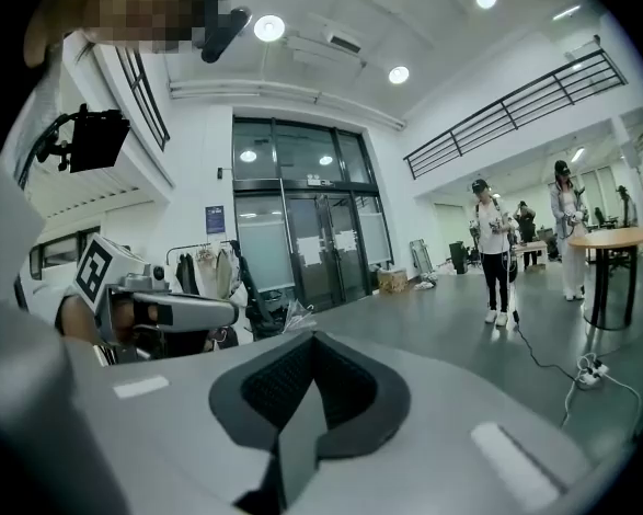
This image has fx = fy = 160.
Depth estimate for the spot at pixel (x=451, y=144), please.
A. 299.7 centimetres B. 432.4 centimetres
A
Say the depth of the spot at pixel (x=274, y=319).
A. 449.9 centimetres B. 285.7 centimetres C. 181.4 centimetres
B
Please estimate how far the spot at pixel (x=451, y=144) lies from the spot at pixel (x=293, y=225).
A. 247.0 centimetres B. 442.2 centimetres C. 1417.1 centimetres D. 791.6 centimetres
B
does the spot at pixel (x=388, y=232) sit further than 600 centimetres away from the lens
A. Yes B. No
B
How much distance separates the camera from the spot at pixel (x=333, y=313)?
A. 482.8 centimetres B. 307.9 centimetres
B
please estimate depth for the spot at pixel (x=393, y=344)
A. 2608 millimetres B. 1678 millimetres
B
